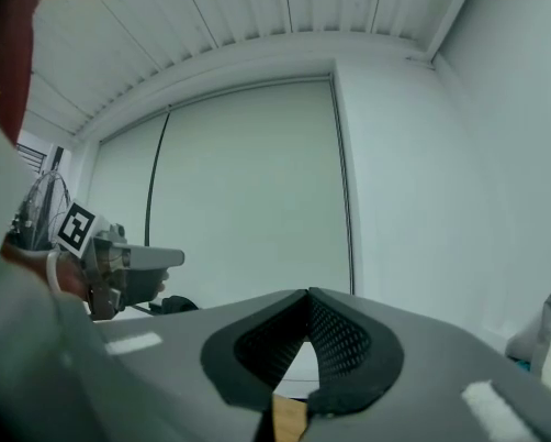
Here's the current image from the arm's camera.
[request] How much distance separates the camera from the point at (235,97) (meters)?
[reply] roughly 1.35 m
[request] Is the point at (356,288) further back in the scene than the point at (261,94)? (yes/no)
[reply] no
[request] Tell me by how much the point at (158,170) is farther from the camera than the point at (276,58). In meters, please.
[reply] roughly 0.39 m
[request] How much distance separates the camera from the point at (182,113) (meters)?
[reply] roughly 1.49 m
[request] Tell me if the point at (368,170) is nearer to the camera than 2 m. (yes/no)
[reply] yes
